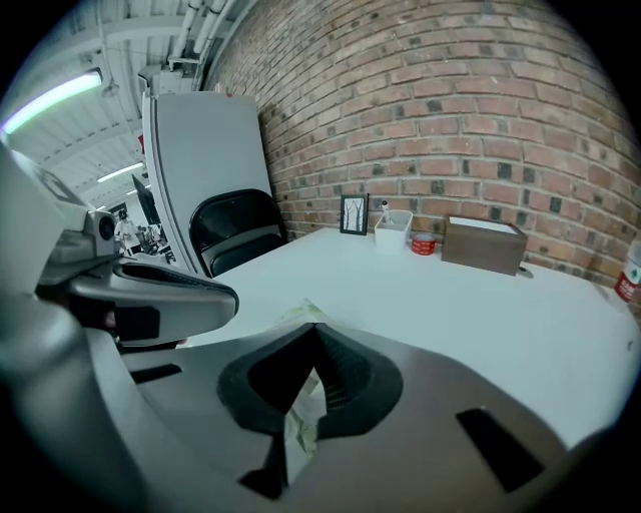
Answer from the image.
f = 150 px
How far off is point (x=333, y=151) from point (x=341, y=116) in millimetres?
137
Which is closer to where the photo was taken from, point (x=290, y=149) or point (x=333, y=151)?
point (x=333, y=151)
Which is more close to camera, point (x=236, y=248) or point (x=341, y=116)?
point (x=341, y=116)
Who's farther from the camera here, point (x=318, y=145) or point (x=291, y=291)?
point (x=318, y=145)
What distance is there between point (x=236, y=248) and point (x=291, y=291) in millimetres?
485
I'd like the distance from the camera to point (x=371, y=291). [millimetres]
281
